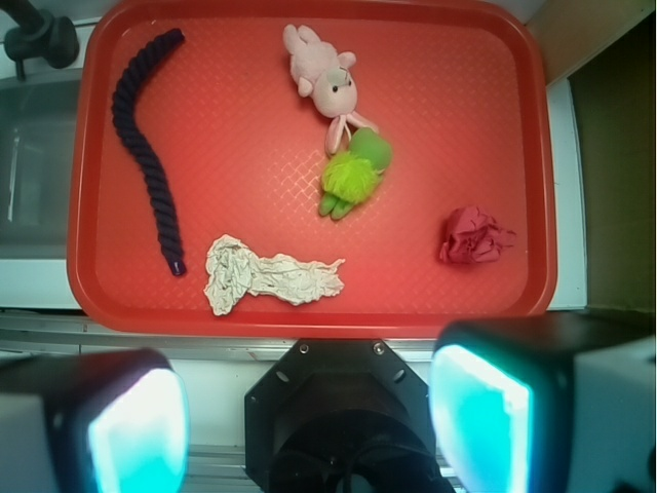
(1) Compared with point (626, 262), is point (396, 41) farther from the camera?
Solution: yes
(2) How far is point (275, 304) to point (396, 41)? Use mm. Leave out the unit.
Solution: 260
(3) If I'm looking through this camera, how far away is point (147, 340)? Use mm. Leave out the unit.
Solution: 282
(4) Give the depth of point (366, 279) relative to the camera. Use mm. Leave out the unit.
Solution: 286
